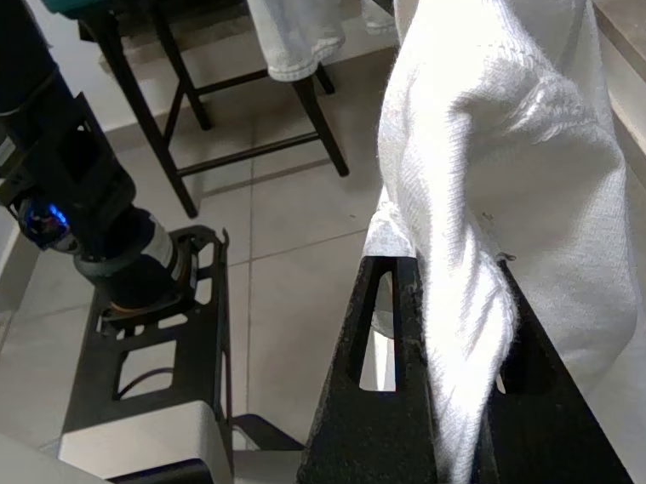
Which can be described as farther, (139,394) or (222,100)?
(222,100)

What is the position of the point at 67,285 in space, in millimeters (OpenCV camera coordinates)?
(-676, 117, 1545)

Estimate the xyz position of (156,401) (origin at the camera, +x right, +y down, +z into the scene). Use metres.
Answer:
(-0.146, 0.143, 0.506)

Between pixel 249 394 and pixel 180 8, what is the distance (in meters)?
1.003

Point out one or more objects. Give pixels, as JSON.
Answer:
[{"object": "garment", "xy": [505, 105]}]

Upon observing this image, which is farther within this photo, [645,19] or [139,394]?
[645,19]

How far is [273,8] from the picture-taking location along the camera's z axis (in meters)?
0.852

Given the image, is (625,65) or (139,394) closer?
(139,394)

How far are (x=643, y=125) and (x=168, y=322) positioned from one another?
0.953 m

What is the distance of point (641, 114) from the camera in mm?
1022

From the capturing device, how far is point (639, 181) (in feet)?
3.559

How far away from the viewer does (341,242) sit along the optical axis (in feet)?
4.052

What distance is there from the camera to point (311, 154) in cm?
148.5

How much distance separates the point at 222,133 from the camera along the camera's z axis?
1.673m

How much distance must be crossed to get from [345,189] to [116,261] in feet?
2.820

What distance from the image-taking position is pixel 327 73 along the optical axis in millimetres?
1718

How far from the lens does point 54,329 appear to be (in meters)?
1.436

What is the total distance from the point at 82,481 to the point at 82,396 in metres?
0.247
